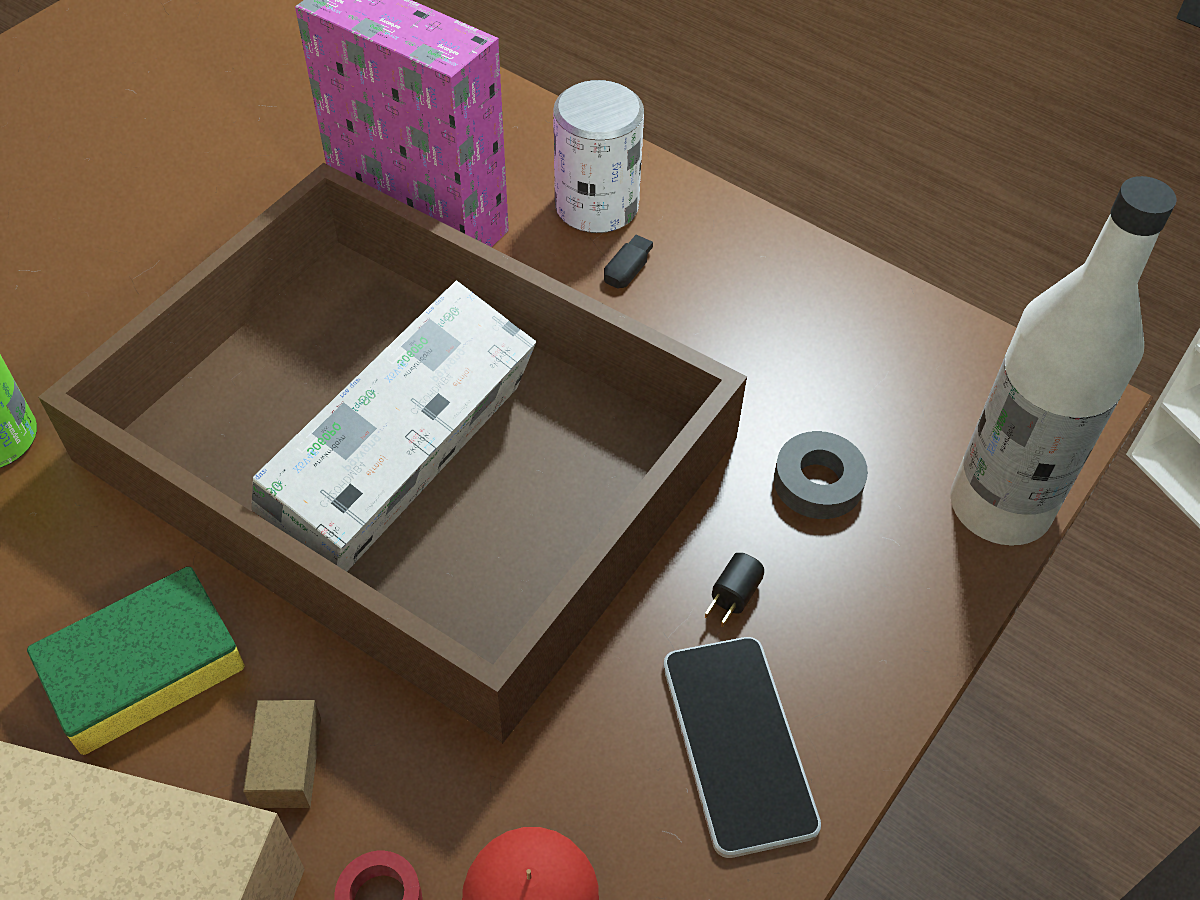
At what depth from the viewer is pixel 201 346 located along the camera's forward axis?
100.5 centimetres

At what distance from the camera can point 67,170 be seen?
3.767 feet

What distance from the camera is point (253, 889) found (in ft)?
2.272

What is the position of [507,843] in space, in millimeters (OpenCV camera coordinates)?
(-52, 222, 724)

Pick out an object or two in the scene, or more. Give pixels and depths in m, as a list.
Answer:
- box (393, 428): 0.881 m
- phone (740, 748): 0.822 m

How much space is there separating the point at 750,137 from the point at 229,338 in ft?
5.424

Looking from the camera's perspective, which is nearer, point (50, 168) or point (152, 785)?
point (152, 785)

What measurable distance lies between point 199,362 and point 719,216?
45.7 centimetres

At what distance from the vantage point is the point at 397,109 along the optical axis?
987 millimetres

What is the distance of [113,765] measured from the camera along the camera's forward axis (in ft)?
2.677

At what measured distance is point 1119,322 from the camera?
0.760m

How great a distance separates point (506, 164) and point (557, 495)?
370mm

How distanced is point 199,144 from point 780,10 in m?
1.853

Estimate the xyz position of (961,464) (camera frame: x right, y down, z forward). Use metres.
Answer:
(0.262, 0.011, 0.929)

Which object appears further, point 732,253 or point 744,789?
point 732,253

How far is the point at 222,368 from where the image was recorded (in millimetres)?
1010

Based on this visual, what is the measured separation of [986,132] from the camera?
2506 mm

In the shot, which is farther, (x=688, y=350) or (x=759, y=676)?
(x=688, y=350)
